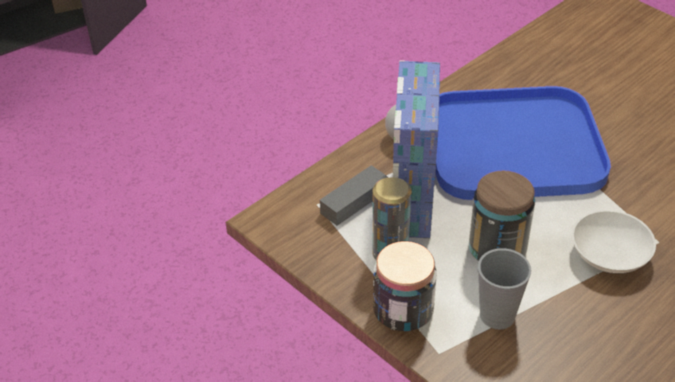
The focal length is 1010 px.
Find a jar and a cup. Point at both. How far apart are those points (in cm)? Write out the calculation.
Jar: at (501, 213), depth: about 138.0 cm
Cup: at (500, 298), depth: about 132.2 cm
Difference in the image plane: about 11.1 cm
Depth difference = 138.0 - 132.2 = 5.8 cm
Total distance = sqrt(difference in the image plane^2 + depth difference^2) = sqrt(11.1^2 + 5.8^2) = 12.5 cm
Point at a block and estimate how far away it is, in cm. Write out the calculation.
Position in the image: (350, 196)
Edge pixels: (323, 215), (384, 175)
Size in pixels = sqrt((384 - 323)^2 + (215 - 175)^2) = 73 px
Actual size: about 11.6 cm
Distance from the camera = focal length * actual size / size in pixels = 1010 * 11.6 / 73 = 160.5 cm
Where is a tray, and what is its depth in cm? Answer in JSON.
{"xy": [520, 140], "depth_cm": 165.3}
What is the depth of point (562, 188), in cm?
155.2
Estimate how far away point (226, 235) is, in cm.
262.3
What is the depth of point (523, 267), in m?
1.345
